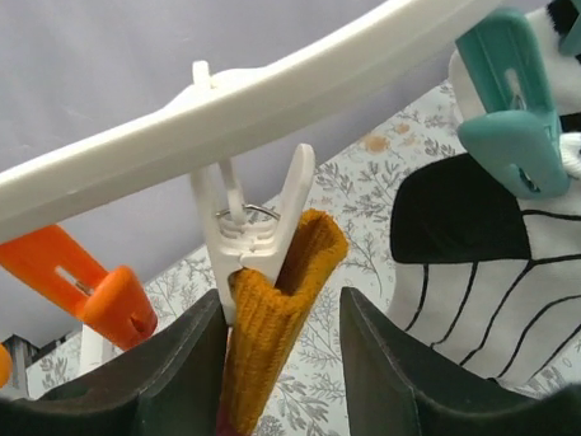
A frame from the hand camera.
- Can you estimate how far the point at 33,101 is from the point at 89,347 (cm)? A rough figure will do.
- 27 cm
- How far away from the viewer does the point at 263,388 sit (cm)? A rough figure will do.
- 13 cm
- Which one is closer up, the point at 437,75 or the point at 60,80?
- the point at 60,80
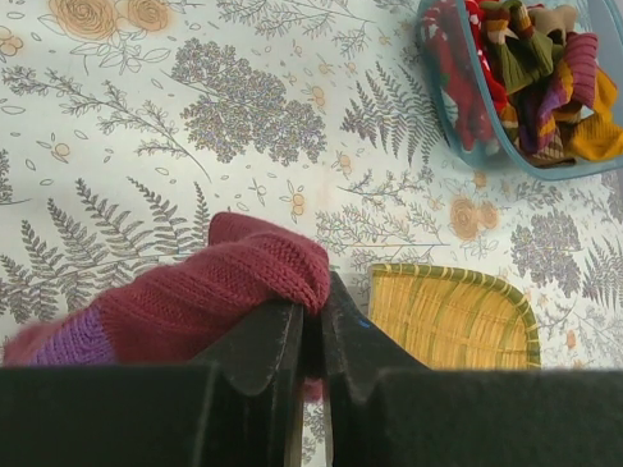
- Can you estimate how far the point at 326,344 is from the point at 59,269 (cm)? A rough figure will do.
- 23 cm
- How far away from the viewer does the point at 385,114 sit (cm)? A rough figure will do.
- 45 cm
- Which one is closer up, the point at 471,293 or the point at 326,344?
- the point at 326,344
